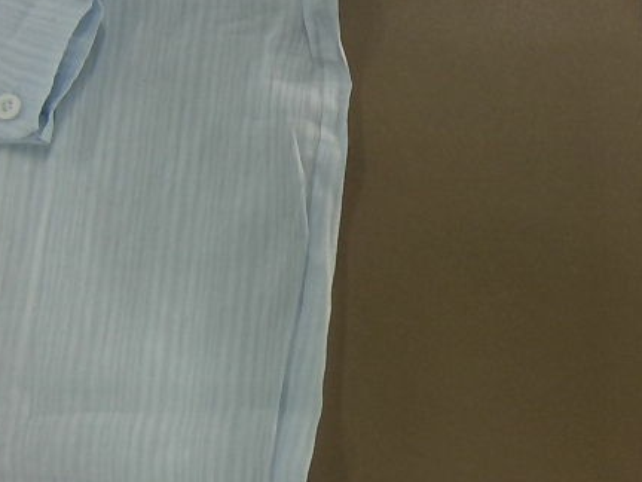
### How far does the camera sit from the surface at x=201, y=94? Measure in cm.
30.9 centimetres

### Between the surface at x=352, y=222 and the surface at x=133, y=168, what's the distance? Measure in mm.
101 millimetres

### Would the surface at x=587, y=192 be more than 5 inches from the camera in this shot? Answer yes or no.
yes

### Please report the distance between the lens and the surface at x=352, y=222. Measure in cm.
29.7 centimetres

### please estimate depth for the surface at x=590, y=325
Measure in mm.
279 millimetres

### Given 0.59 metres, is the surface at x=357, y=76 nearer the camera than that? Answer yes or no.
yes

